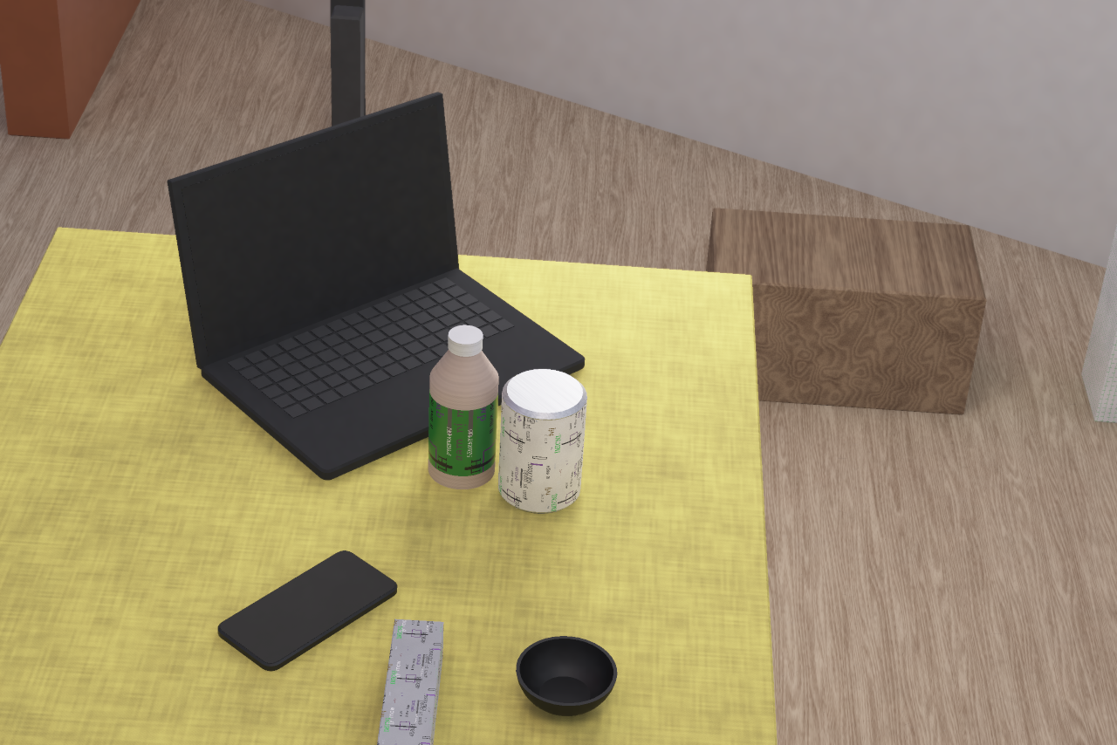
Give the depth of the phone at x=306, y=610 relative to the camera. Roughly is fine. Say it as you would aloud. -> one hundred seventy centimetres
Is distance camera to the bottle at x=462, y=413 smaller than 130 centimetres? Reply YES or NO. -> NO
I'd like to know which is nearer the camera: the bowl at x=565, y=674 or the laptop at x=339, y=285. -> the bowl
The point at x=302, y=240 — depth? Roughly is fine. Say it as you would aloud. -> two hundred centimetres
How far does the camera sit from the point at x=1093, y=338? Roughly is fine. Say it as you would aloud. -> three hundred sixty centimetres
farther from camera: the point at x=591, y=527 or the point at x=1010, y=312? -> the point at x=1010, y=312
